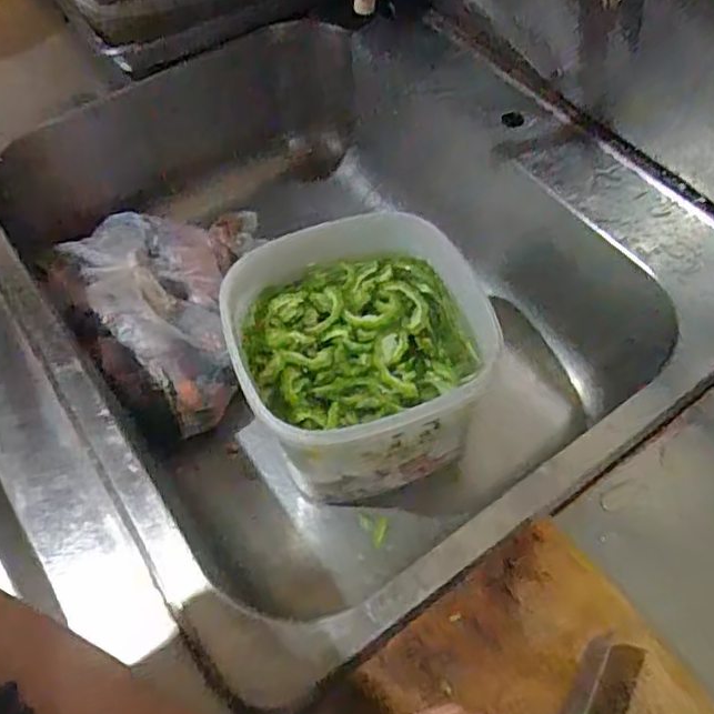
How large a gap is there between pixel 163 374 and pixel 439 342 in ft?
0.864

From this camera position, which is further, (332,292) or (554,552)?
(332,292)

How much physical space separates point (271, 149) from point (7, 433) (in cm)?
48.5

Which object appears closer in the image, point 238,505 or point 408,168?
point 238,505

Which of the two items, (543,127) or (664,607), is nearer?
(664,607)

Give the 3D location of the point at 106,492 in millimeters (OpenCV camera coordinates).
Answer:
(-182, 98, 499)

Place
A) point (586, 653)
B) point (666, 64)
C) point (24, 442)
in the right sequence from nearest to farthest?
point (586, 653)
point (24, 442)
point (666, 64)

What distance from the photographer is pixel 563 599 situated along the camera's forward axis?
422 mm

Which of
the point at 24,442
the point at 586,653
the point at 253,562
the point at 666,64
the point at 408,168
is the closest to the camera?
the point at 586,653

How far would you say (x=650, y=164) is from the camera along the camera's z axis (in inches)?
24.70

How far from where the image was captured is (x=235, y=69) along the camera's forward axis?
0.777m

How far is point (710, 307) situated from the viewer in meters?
0.556

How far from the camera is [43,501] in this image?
0.500 m

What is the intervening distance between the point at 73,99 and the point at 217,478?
0.446 meters

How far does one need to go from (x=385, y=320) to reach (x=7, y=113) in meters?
0.505

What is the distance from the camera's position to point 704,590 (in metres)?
0.547

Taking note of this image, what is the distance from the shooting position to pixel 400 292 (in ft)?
2.127

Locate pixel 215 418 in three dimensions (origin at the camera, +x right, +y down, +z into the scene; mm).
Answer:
(-141, 61, 684)

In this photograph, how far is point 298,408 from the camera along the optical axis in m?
0.589

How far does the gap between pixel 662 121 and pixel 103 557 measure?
59.0cm

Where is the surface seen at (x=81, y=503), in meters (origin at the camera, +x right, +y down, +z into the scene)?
(-0.199, 0.106, 0.497)

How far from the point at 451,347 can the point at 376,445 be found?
119 millimetres

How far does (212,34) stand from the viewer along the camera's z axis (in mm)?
731
